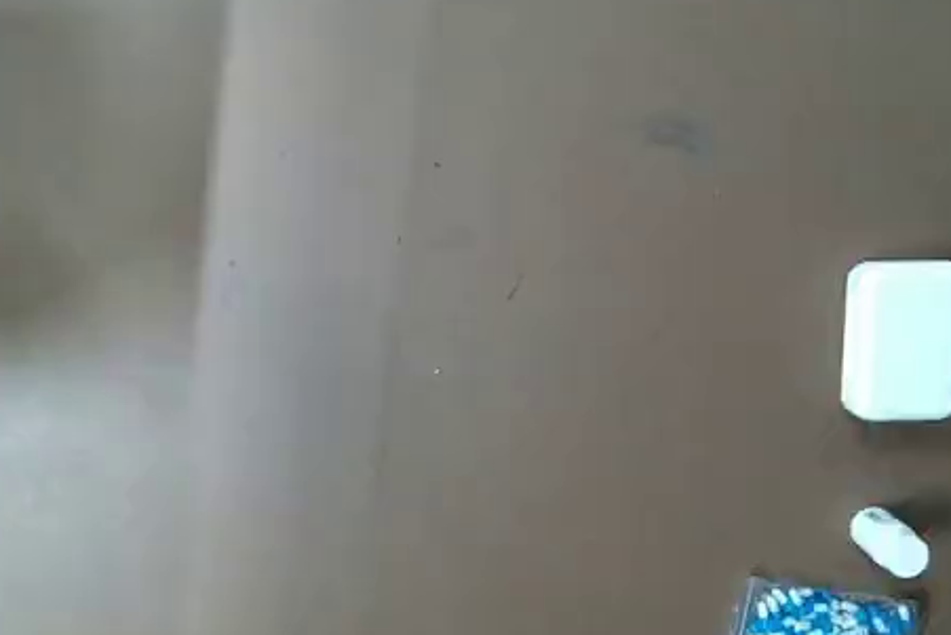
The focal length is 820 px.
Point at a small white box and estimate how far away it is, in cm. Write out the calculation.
Pixel: (905, 328)
Opposite edges: (907, 260), (907, 420)
Size in the image = 420 − 260 = 160 px
Physical size ≈ 10.8 cm
Distance from the camera = focal length × physical size ÷ size in the image = 820 × 10.8 ÷ 160 = 55.4 cm
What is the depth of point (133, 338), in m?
0.566
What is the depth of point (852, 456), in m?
0.594
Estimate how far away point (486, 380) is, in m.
0.577
